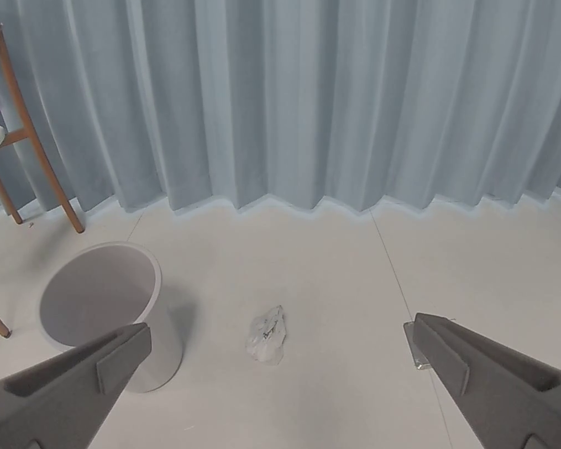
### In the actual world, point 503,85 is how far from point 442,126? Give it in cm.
23.7 cm.

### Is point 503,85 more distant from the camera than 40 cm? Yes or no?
Yes.

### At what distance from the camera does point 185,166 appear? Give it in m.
0.858 m.

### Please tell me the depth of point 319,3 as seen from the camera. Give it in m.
0.539 m.

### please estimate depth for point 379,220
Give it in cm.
90.9 cm.

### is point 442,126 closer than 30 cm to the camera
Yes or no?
No.

